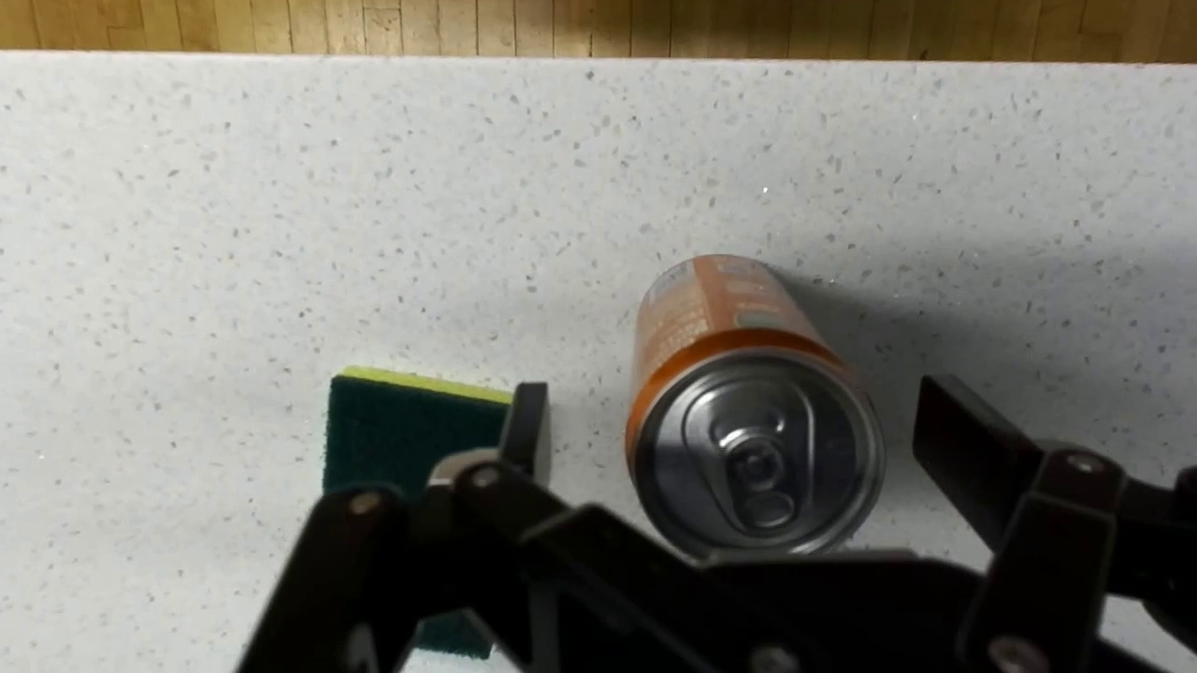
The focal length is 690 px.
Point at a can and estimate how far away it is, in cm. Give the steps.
Pixel: (754, 431)
Edge pixels: (631, 408), (868, 400)
Apparent size = sqrt((868 - 631)^2 + (408 - 400)^2) = 237 px
Actual size: about 5.2 cm
Distance = focal length * actual size / apparent size = 690 * 5.2 / 237 = 15.1 cm
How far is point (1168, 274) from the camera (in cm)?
23.4
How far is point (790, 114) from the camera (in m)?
0.226
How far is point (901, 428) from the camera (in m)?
0.252
